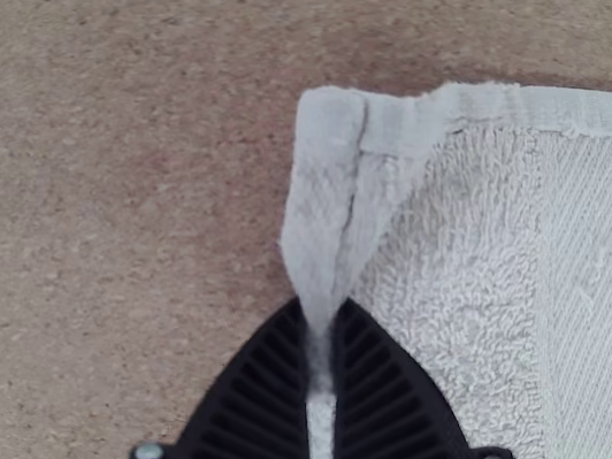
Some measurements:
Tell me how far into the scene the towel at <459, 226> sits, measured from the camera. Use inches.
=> 4.9 inches.
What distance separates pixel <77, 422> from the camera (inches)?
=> 4.9 inches.
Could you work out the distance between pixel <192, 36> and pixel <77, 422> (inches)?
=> 3.3 inches.
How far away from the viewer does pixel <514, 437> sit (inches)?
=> 5.0 inches.
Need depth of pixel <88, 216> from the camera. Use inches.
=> 4.8 inches.
